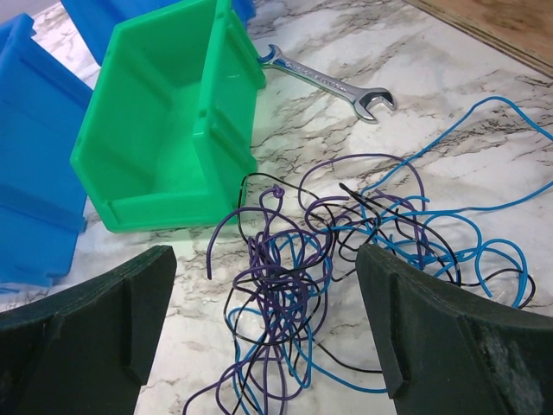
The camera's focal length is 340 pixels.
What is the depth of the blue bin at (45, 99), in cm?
32.0
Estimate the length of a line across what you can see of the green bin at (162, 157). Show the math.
Actual size ≈ 13.4 cm
Edge pixels: (85, 115), (253, 115)
Size in the image = 253 - 85 = 168 px
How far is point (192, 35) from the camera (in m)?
0.295
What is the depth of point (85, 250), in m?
0.326
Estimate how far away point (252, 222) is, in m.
0.267
